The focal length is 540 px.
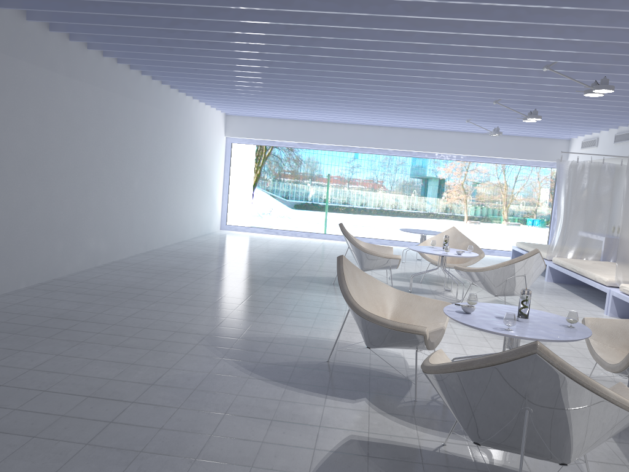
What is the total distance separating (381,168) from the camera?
42.6 feet

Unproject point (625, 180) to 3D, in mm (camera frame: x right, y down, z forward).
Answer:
(3439, -614, 6021)

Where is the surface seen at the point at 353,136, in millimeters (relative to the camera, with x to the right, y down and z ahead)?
(805, -2061, 11245)

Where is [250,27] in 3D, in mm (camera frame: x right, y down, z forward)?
(-550, -1788, 4670)

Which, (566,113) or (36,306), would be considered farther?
(566,113)

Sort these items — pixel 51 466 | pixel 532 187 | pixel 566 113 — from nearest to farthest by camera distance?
pixel 51 466, pixel 566 113, pixel 532 187

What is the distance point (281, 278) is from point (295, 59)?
103 inches

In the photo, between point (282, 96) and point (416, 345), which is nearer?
point (416, 345)

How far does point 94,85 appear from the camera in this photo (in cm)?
613

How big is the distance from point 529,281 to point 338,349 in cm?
259

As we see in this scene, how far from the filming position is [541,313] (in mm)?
3428

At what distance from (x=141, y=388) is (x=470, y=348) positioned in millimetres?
2621

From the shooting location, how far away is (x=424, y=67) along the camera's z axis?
219 inches

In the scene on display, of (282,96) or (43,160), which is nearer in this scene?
(43,160)

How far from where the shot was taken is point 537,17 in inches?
148

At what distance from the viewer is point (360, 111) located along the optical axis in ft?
31.0

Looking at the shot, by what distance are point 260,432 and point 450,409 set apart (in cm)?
95

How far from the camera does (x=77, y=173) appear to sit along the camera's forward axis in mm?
5946

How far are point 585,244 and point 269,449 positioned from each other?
725cm

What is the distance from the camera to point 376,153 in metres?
11.4

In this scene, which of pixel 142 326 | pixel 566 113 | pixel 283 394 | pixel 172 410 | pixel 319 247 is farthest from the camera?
pixel 319 247

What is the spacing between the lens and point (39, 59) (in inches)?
201

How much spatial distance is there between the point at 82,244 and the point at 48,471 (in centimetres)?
439
